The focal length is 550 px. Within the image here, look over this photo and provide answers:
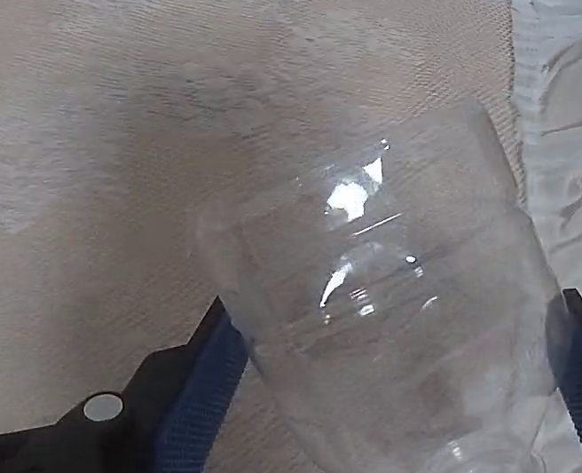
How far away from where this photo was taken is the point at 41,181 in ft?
0.651

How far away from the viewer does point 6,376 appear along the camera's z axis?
0.559ft

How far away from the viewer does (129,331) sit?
17.9 centimetres

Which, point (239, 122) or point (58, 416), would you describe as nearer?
point (58, 416)

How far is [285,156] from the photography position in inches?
8.03

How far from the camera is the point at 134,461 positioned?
2.95 inches

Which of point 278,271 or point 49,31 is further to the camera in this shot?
point 49,31

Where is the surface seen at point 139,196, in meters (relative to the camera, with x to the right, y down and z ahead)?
(-0.056, -0.013, 0.197)

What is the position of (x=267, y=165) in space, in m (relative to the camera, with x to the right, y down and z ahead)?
(-0.009, -0.026, 0.203)

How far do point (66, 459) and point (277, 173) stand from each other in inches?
5.69

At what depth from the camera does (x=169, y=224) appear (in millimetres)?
193

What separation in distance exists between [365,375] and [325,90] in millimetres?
147

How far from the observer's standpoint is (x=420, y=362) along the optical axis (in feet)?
0.304

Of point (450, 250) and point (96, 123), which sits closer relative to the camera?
point (450, 250)

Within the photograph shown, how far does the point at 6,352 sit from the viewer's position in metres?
0.174

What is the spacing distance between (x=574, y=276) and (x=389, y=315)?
0.406ft

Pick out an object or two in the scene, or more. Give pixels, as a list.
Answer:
- clear plastic bottle (398, 306)

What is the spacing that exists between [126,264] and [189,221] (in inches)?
1.08
